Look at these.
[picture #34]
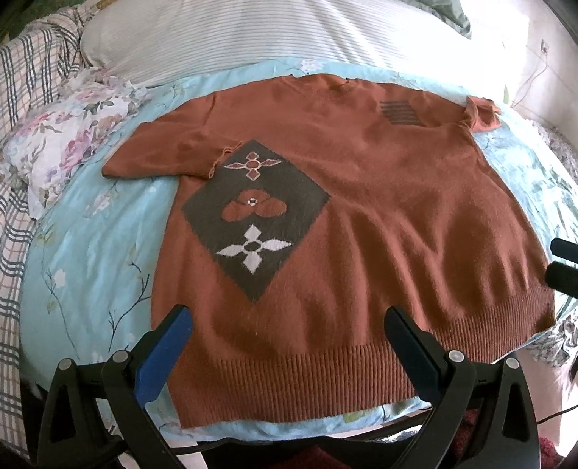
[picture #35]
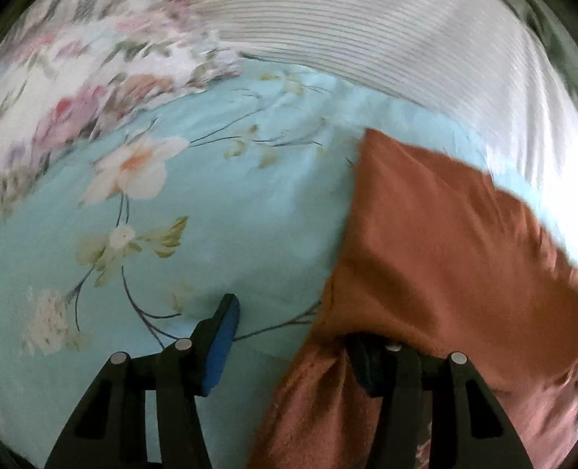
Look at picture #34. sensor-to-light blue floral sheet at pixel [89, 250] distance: 0.233 metres
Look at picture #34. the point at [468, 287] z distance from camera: 0.178 metres
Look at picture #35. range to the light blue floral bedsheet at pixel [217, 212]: 0.156 metres
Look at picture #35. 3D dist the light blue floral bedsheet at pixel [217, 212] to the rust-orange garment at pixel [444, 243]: 0.170 metres
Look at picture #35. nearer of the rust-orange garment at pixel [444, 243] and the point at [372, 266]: the point at [372, 266]
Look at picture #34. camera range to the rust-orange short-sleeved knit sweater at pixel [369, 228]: 0.229 metres
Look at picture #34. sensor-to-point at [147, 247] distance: 0.234 metres
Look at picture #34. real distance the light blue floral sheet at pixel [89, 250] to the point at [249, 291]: 0.243 metres
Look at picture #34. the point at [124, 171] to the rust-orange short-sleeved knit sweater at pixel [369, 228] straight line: 0.372 metres
